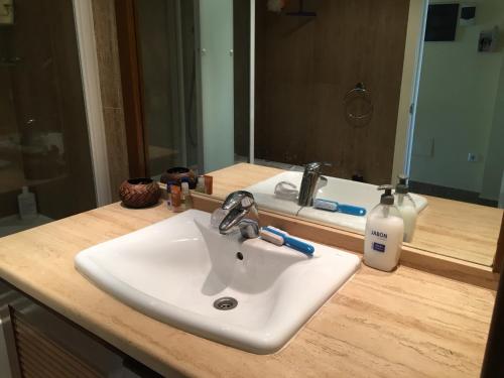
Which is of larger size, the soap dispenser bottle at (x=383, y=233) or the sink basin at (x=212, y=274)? the sink basin
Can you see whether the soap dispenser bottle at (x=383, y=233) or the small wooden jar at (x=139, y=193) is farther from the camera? the small wooden jar
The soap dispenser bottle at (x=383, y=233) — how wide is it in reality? 0.08 m
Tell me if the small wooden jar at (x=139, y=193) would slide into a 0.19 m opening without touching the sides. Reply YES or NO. YES
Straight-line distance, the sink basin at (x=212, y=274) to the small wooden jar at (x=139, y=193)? 0.36 m
